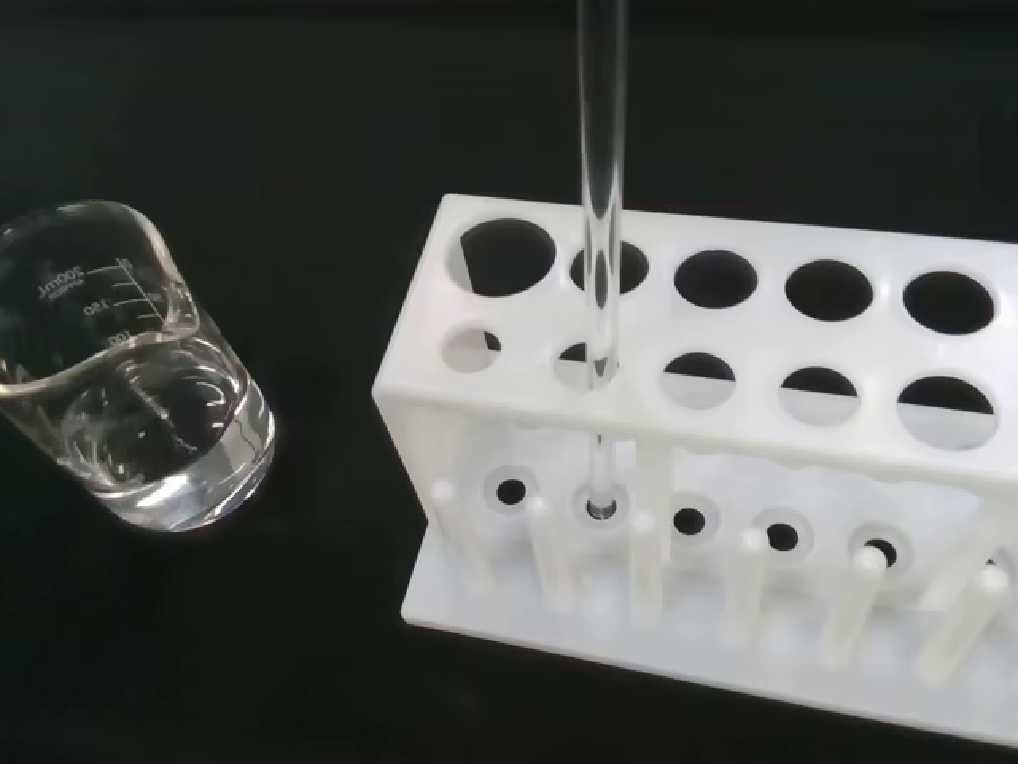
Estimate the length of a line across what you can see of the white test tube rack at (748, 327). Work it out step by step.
Actual span: about 13.3 cm
Opposite edges: (685, 679), (725, 219)
Apparent span = sqrt((725 - 685)^2 + (679 - 219)^2) = 462 px
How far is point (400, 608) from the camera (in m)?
0.311
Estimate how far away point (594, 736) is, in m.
0.282
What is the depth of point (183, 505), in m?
0.323
